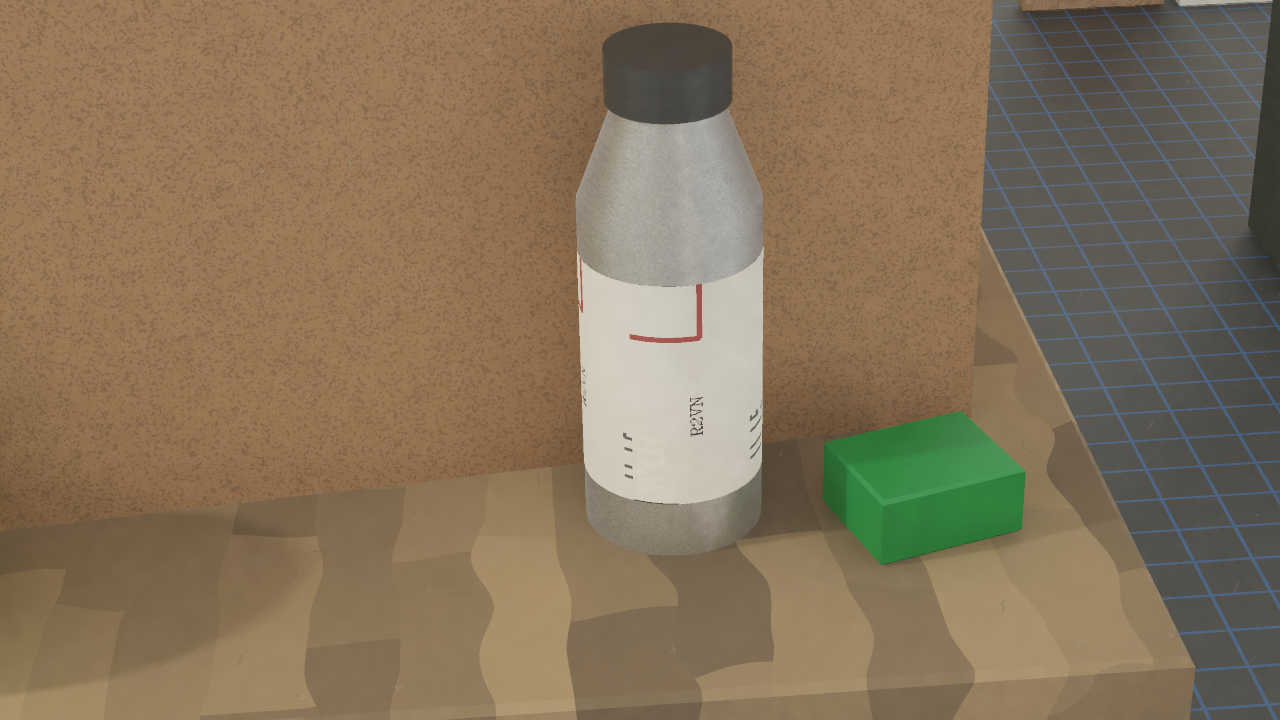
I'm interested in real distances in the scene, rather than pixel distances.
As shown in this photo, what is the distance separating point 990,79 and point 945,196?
8.950 ft

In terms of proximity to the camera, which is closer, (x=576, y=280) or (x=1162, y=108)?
(x=576, y=280)

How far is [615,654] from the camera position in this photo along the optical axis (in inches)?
22.69

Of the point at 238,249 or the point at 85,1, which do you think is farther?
the point at 238,249

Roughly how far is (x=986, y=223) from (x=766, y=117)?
2348 mm

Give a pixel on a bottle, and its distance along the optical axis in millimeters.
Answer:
(670, 299), 578 millimeters

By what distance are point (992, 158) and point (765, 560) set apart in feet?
8.309

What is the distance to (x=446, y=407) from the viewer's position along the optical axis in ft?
2.086

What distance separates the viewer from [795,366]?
25.59 inches

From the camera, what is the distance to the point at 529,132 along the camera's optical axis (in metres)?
0.604

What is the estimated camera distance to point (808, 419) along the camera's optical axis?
65.9 centimetres

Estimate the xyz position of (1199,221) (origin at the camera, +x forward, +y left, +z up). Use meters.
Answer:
(2.923, -0.659, 0.163)

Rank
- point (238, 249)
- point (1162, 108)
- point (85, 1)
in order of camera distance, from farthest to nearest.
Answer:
point (1162, 108)
point (238, 249)
point (85, 1)

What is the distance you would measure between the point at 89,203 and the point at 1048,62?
2878 millimetres

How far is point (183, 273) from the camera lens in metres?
0.604

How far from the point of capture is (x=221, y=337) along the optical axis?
614mm

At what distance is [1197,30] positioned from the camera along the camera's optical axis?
3.454 meters

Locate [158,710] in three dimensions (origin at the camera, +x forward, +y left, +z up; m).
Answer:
(0.561, 0.109, -0.079)
